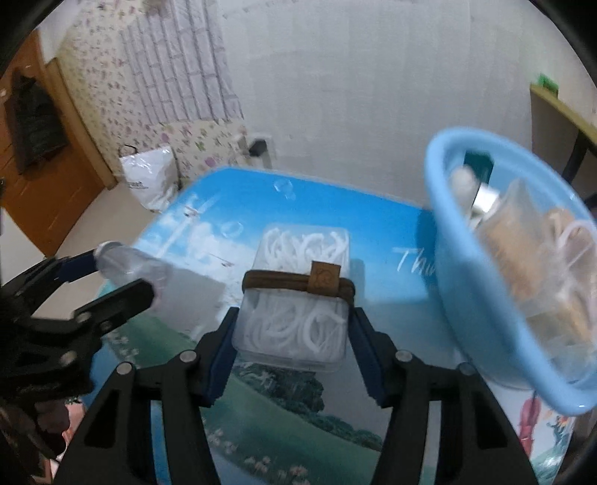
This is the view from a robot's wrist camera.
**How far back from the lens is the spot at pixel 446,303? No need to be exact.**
14 cm

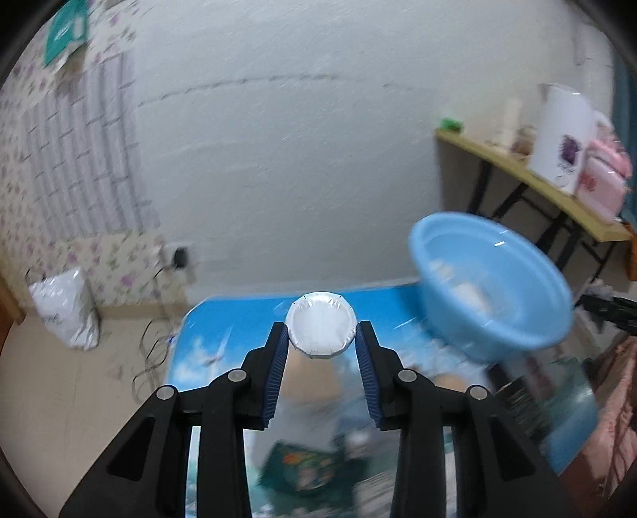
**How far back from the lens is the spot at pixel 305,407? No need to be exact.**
21 cm

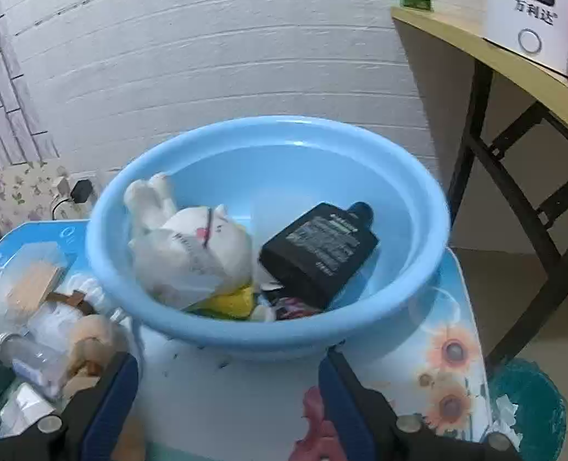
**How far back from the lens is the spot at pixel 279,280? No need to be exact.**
23 cm

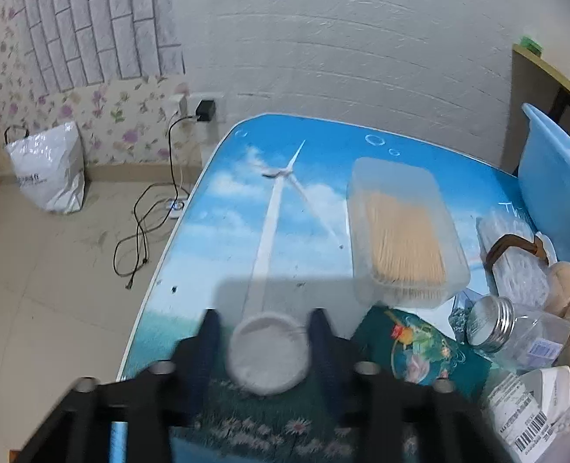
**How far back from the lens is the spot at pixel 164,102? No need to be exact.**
69 cm

